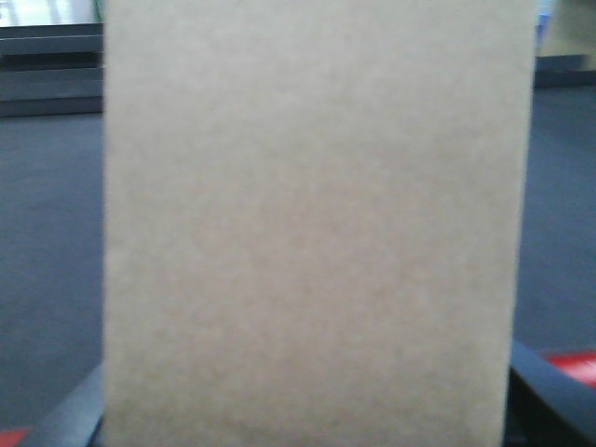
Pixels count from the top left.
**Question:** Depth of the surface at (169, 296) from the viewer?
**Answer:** Estimated at 7.0 cm.

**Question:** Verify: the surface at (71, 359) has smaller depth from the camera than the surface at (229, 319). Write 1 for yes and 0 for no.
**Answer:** 0

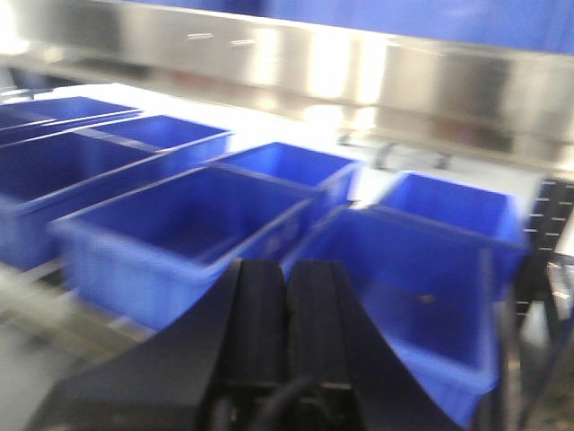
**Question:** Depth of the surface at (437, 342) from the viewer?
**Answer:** Estimated at 95.2 cm.

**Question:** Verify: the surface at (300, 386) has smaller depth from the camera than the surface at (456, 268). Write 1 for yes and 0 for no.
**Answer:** 1

